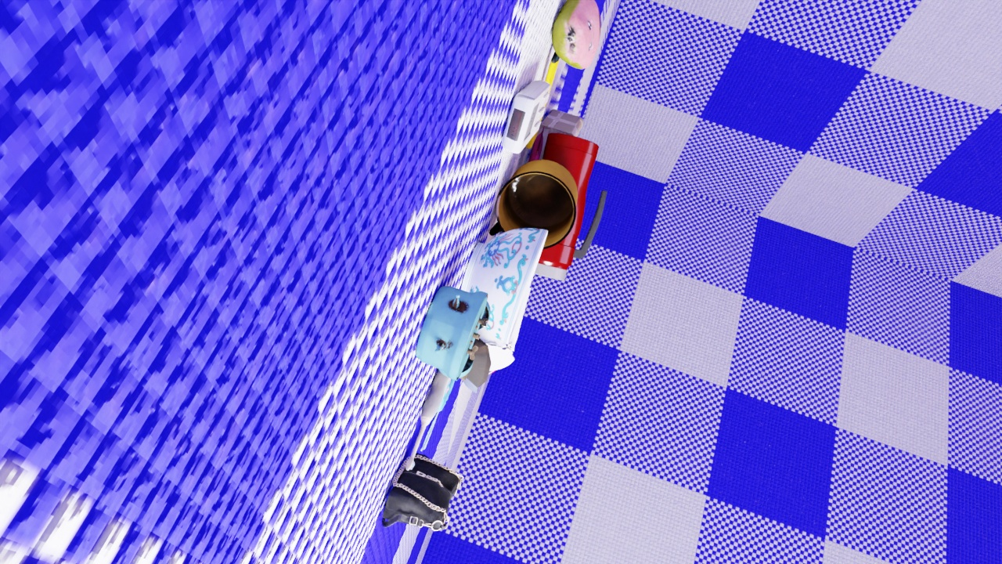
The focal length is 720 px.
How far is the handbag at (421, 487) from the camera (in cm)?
86.7
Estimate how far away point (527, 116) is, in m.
0.77
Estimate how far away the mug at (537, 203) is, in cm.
94.2
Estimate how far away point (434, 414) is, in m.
1.09
